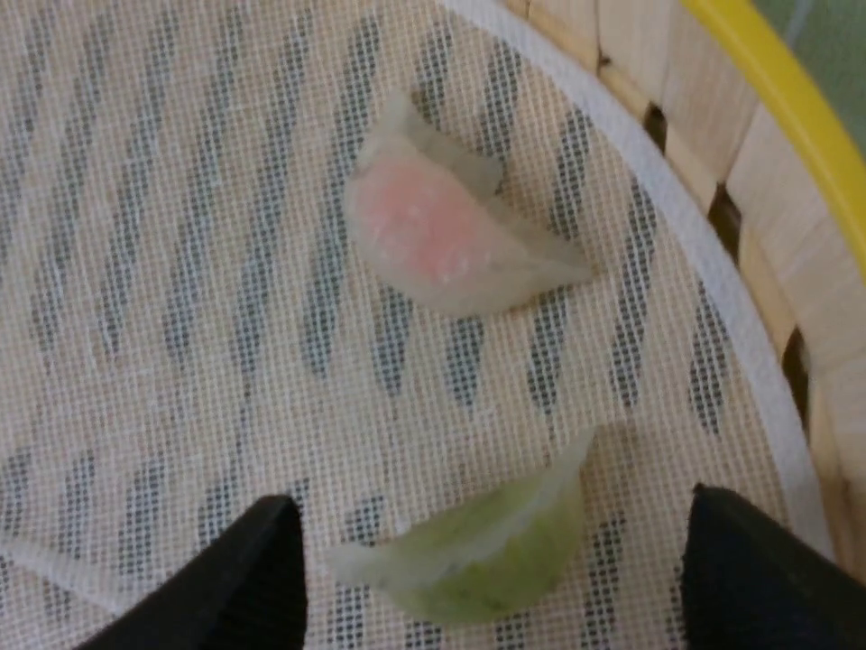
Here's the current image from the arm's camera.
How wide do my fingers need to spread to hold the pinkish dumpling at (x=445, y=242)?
2.7cm.
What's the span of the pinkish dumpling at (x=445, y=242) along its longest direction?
4.0cm.
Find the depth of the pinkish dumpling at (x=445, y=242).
13.7cm.
